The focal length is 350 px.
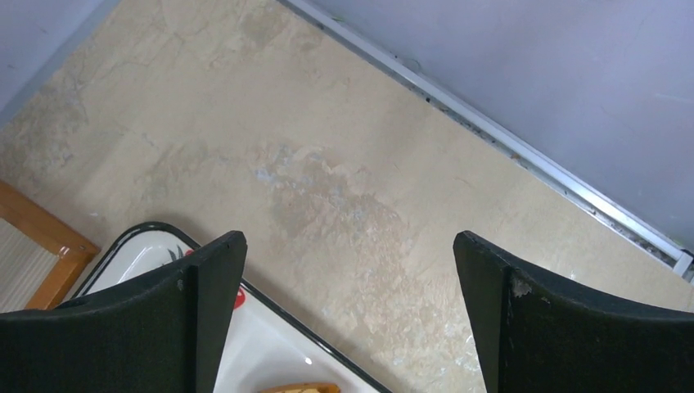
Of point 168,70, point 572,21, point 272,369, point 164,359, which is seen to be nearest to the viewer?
point 164,359

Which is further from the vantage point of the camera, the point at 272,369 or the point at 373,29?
the point at 373,29

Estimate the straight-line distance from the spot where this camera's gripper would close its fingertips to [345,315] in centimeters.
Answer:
18.8

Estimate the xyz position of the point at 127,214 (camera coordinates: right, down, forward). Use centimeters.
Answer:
(-22.2, 1.3, 34.3)

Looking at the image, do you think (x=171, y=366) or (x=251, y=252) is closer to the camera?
(x=171, y=366)

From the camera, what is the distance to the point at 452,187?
33.3 centimetres

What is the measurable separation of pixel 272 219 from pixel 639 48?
0.987ft

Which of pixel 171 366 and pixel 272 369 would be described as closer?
pixel 171 366

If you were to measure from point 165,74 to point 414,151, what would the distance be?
27.3cm

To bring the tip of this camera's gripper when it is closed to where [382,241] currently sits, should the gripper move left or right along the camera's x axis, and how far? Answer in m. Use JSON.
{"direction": "right", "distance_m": 0.028}

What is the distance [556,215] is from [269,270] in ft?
0.887

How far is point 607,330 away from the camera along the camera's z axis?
61 millimetres

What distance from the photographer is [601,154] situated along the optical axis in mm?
311

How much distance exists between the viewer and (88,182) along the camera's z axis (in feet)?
1.153

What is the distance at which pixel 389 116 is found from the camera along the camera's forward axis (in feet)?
1.143

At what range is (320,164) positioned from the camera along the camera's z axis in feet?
1.124

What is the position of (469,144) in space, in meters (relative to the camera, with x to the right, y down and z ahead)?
(0.112, -0.055, 0.340)

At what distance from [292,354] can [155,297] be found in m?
0.253

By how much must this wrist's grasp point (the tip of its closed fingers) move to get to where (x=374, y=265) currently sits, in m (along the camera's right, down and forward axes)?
(0.020, 0.043, 0.174)

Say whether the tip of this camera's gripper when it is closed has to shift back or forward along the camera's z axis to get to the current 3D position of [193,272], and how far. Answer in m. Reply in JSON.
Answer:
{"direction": "back", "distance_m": 0.048}

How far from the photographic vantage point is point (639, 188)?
31.8cm

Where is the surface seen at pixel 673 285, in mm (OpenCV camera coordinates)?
(288, 76, 314)

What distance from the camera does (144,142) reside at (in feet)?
1.170

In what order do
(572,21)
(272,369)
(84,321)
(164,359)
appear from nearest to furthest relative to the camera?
(84,321) → (164,359) → (572,21) → (272,369)

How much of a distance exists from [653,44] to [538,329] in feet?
0.723

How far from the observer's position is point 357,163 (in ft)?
1.119

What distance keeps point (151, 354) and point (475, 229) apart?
0.956 ft
